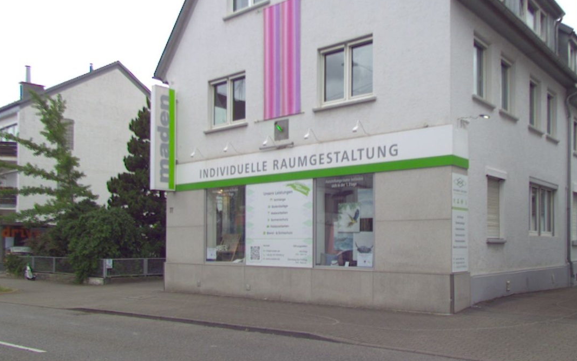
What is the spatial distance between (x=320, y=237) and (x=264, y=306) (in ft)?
7.09

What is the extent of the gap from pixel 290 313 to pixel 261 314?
25.0 inches

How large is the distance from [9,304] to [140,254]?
634 cm

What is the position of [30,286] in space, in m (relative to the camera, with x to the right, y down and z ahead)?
(-9.94, 3.97, 20.88)

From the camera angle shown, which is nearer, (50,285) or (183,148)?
(183,148)

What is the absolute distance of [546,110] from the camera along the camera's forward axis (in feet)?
53.5

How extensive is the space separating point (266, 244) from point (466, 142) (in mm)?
5717

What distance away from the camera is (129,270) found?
2122cm

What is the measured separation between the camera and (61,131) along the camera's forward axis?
2804 cm

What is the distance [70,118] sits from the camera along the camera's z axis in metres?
33.5

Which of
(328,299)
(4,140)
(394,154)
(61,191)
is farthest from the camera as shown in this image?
(61,191)

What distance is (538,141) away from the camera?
15540 mm

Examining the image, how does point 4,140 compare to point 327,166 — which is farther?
point 4,140

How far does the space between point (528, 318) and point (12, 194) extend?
82.9 ft

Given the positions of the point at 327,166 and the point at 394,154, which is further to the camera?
the point at 327,166

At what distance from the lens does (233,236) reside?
16.5 meters

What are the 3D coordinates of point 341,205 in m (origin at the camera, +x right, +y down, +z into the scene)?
(1.32, 0.60, 13.28)

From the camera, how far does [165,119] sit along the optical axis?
17.0m

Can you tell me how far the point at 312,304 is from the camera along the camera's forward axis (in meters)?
12.9

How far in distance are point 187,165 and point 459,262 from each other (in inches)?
355

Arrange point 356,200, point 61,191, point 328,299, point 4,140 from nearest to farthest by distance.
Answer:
point 328,299
point 356,200
point 4,140
point 61,191

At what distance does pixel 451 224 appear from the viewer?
430 inches

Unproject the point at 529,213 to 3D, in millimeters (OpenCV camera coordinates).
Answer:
(6652, 870, 14673)
